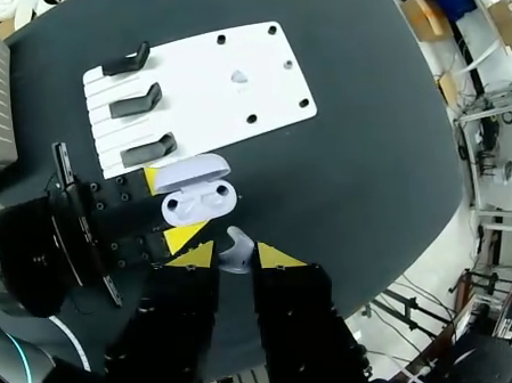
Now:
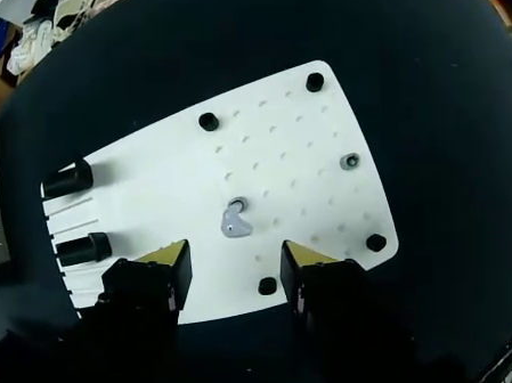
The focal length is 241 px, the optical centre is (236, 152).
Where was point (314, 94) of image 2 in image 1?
[271, 35]
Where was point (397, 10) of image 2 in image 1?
[320, 4]
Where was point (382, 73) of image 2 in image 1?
[306, 32]
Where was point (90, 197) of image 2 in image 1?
[137, 77]
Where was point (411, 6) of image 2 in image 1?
[330, 2]
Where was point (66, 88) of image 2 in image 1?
[111, 15]
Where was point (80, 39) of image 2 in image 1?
out of view
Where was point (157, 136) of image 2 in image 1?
[191, 44]
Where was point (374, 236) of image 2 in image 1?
[303, 100]
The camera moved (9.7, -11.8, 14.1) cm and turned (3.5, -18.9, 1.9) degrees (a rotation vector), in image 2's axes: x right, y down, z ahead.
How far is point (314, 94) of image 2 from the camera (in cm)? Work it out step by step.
Match in image 1: (271, 35)
Lens distortion: too large to triangulate
Estimated depth ≈ 16.4 cm
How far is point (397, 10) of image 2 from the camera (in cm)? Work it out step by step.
Match in image 1: (320, 4)
Lens distortion: too large to triangulate
Estimated depth ≈ 17.2 cm
